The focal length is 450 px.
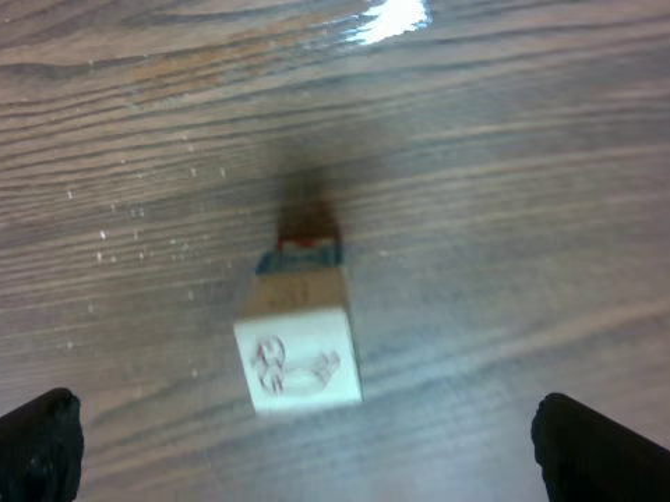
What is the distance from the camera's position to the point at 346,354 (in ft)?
0.400

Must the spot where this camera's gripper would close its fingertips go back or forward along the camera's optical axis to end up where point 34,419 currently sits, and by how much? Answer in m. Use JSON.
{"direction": "back", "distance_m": 0.019}

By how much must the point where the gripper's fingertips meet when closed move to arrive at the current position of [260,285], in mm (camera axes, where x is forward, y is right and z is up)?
(47, -20, 24)

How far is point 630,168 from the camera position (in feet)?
0.639

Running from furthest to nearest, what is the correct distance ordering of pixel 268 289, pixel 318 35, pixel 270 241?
pixel 270 241
pixel 318 35
pixel 268 289

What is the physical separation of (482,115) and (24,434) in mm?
184

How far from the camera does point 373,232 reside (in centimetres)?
20.4

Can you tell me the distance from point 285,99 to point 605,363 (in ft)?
0.633

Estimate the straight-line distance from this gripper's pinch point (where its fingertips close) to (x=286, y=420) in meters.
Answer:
0.148

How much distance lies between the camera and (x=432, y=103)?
0.619 ft

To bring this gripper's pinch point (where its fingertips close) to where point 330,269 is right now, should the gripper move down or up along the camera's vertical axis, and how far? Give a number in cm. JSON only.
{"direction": "up", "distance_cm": 2.8}

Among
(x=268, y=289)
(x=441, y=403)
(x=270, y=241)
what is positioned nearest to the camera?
(x=268, y=289)

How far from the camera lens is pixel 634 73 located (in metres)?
0.185

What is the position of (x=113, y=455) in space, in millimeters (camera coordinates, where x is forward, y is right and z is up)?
(240, -120, -111)

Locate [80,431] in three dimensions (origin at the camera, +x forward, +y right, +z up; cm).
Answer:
(9.3, -5.3, -3.8)

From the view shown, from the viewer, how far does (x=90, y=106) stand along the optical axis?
19.0cm

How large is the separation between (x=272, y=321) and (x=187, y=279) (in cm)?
10.5

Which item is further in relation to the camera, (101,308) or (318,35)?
(101,308)

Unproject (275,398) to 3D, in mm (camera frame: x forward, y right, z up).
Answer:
(125, -17, -41)

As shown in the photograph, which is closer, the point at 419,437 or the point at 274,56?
the point at 274,56

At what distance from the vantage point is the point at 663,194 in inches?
7.78

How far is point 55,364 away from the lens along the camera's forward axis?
225mm

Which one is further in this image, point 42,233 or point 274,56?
point 42,233

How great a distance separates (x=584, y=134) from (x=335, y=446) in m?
0.188

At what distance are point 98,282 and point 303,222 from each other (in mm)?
103

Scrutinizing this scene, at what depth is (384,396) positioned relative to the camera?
0.227 m
